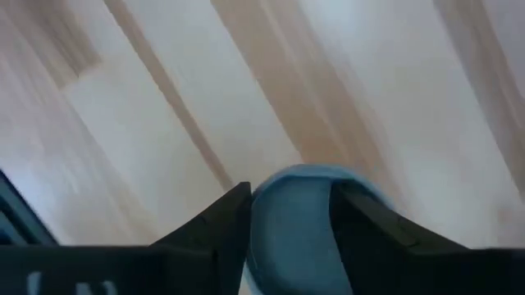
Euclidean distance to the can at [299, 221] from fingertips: 1.1 cm
